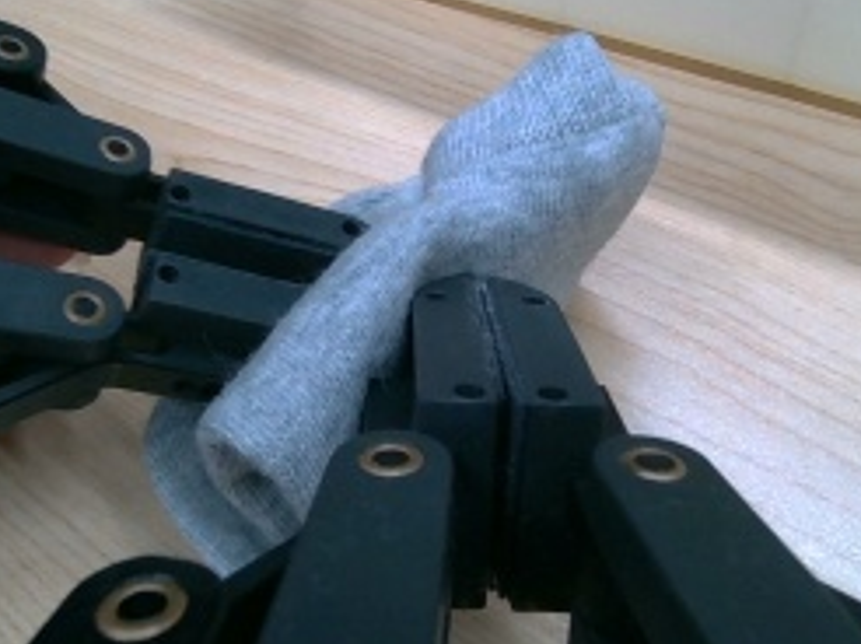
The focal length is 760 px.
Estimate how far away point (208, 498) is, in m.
0.110
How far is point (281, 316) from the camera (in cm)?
9.6
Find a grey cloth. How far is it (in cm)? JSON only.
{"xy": [512, 208], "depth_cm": 9.0}
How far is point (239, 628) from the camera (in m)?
0.057
